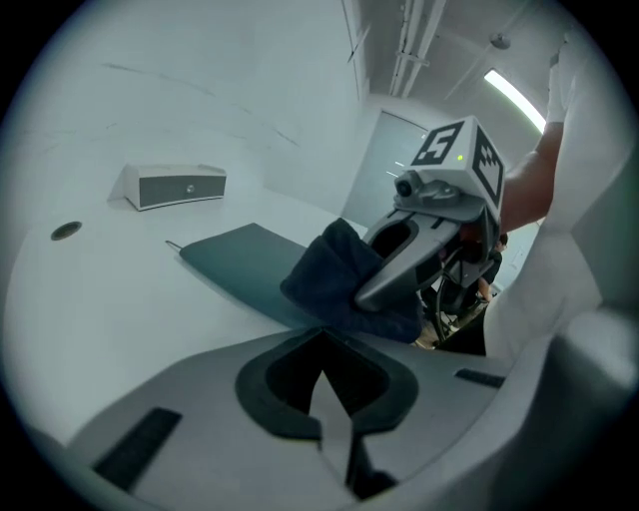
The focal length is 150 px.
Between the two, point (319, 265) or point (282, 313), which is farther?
point (282, 313)

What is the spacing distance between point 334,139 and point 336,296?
61.23 inches

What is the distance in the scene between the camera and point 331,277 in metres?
0.113

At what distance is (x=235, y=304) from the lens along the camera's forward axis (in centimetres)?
13.0

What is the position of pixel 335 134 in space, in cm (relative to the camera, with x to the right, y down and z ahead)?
(15.1, -110.0, 116.8)

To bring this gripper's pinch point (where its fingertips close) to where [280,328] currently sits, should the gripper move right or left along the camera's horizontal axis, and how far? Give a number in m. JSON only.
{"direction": "left", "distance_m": 0.044}

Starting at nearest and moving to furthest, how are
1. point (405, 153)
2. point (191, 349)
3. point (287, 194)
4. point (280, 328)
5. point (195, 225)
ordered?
1. point (191, 349)
2. point (280, 328)
3. point (195, 225)
4. point (287, 194)
5. point (405, 153)

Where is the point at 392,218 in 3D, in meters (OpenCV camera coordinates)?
(0.082, -0.040, 0.156)

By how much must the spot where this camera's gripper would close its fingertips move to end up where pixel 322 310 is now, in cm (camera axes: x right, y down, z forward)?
(-0.5, -0.8, 0.4)

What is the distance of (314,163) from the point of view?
1084 mm

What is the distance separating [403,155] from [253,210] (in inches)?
94.22

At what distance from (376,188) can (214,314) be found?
7.955 ft

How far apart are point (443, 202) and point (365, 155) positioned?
2.399 m

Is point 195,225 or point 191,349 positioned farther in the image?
point 195,225

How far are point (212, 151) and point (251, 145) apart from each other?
0.618 ft

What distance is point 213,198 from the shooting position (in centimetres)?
34.8

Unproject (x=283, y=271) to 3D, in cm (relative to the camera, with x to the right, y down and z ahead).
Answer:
(-4.5, 2.3, 18.4)

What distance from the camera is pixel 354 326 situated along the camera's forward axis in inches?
4.63

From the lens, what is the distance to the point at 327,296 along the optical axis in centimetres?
11.3

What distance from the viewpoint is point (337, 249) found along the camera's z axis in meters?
0.115

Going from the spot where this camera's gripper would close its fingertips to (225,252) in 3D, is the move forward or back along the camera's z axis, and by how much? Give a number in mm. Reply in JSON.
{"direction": "forward", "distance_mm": 65}

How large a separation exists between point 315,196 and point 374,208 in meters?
1.216

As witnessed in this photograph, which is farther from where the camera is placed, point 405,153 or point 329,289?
point 405,153

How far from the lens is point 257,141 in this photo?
52.4cm

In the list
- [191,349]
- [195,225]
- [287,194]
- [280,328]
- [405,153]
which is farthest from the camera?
[405,153]

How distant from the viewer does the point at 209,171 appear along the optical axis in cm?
33.1

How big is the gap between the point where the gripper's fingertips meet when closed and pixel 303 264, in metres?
0.049
